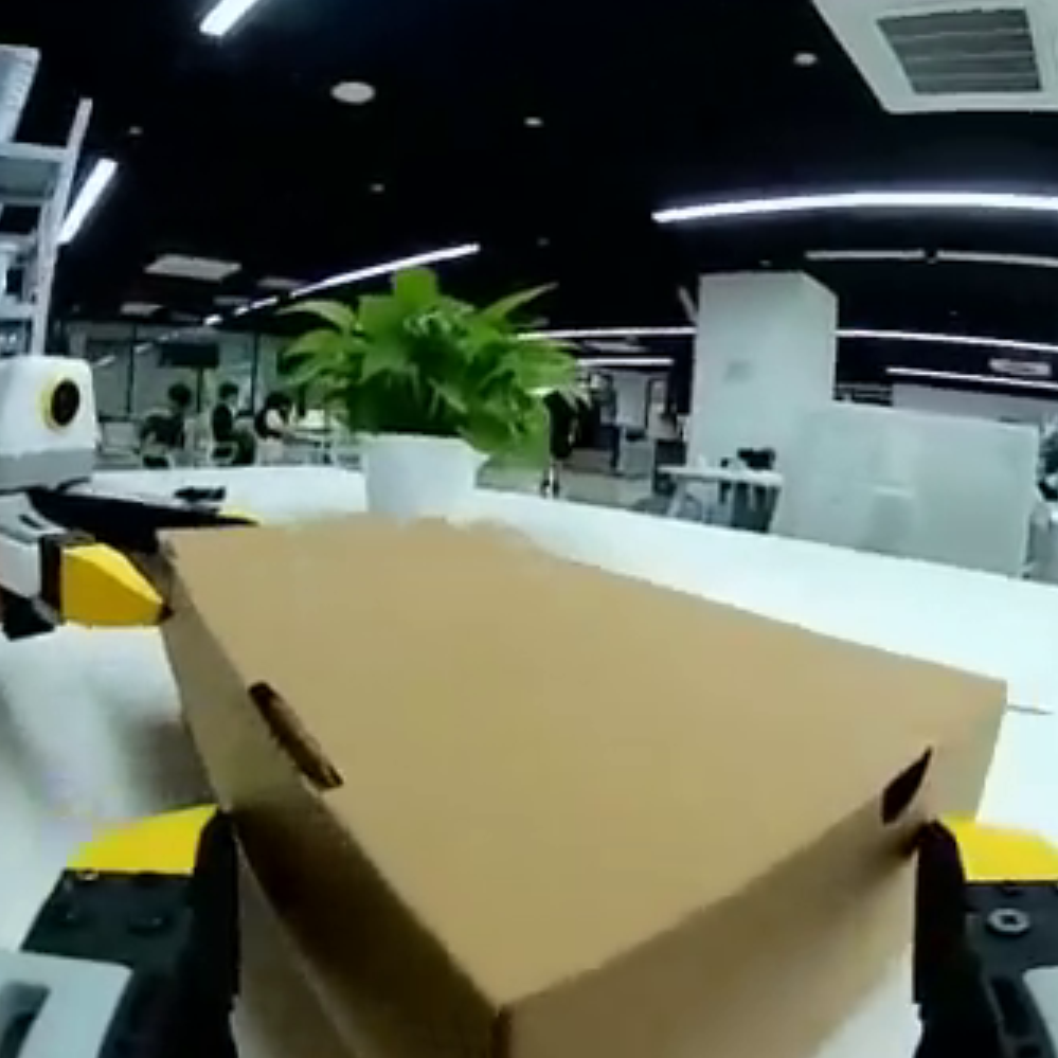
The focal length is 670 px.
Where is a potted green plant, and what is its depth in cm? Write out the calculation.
Location: (420, 389)
Opposite edges: (347, 418), (565, 349)
Apparent size = sqrt((565 - 347)^2 + (418 - 349)^2) = 229 px
Real size: about 28.3 cm
Depth = focal length * real size / apparent size = 670 * 28.3 / 229 = 82.8 cm
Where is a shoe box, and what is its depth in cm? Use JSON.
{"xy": [563, 799], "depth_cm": 9.2}
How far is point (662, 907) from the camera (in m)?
0.068
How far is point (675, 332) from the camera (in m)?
5.083
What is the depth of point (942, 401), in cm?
501.4
